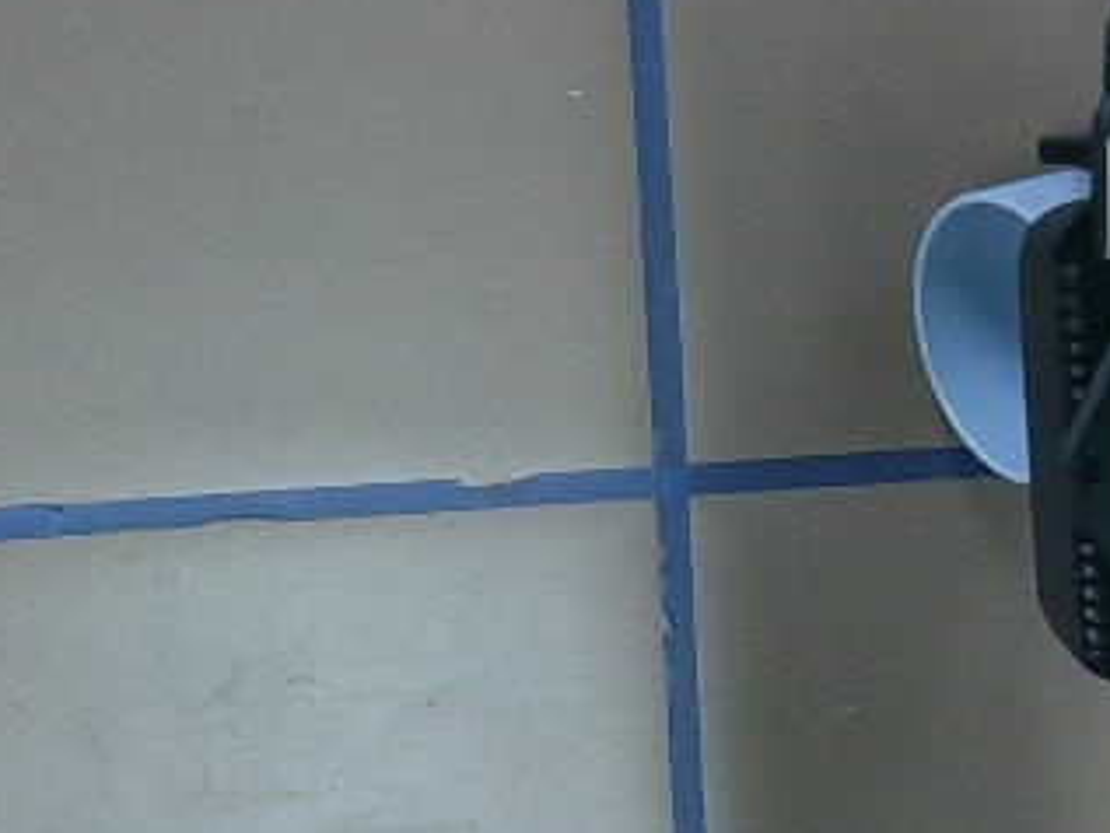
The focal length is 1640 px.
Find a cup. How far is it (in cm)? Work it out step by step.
Pixel: (975, 309)
Edge pixels: (959, 434), (1011, 184)
Span in pixels = √((1011 - 959)² + (434 - 184)²) = 255 px
Actual span ≈ 7.0 cm
Distance = focal length · actual span / span in pixels = 1640 · 7.0 / 255 = 45.0 cm
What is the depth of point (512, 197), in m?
0.478
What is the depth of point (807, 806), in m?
0.502
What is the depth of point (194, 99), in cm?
47.9
